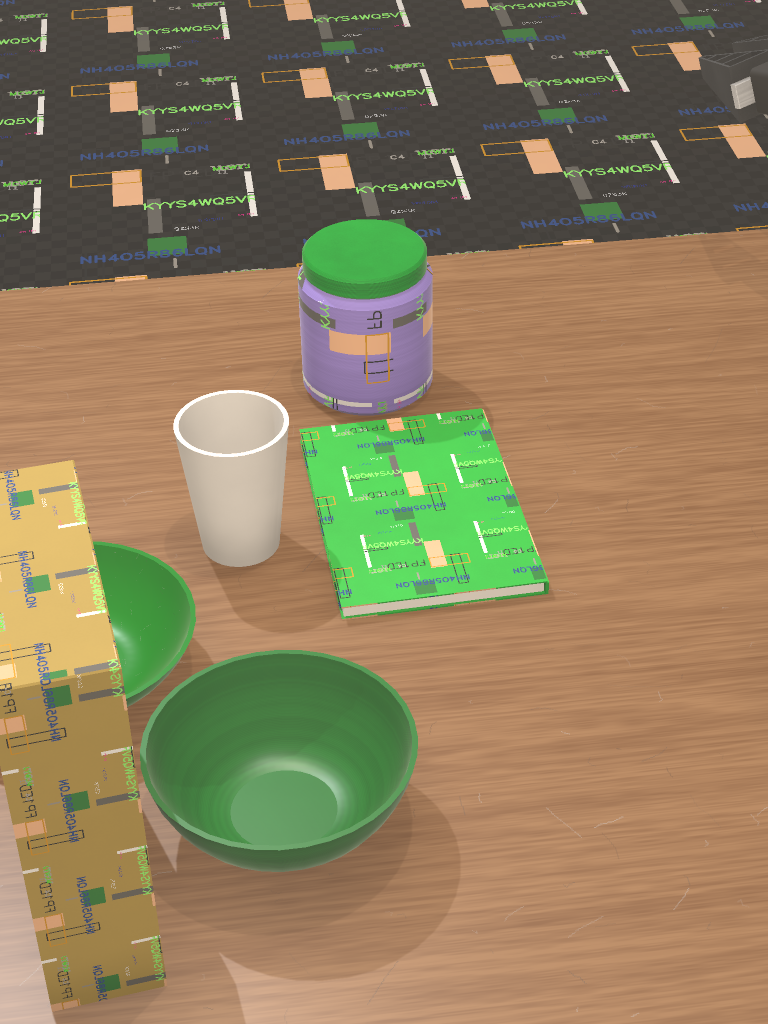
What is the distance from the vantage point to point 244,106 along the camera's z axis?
3.043 meters

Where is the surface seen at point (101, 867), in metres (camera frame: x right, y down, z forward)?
(-0.124, 0.156, 0.799)

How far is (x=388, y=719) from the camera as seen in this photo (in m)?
0.944

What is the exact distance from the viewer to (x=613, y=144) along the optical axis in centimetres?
291.3

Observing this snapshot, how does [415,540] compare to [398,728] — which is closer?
[398,728]

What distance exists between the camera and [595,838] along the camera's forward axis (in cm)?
92.8

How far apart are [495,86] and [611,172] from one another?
35.6 centimetres

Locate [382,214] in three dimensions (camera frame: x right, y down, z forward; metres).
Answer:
(-0.002, -0.450, 2.745)

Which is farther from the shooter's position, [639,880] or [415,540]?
[415,540]

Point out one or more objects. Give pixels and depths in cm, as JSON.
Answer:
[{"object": "bowl", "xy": [279, 758], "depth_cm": 96.9}, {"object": "cup", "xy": [236, 481], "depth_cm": 105.3}]

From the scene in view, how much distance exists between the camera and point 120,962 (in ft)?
2.759

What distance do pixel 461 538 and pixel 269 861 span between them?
11.79 inches

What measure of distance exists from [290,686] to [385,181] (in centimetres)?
195.4

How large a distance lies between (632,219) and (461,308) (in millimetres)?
1454

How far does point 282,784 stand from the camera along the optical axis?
95.6 centimetres

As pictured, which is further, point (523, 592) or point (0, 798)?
point (523, 592)

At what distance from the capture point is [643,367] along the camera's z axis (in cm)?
126.6

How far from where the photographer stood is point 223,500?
106.4 cm
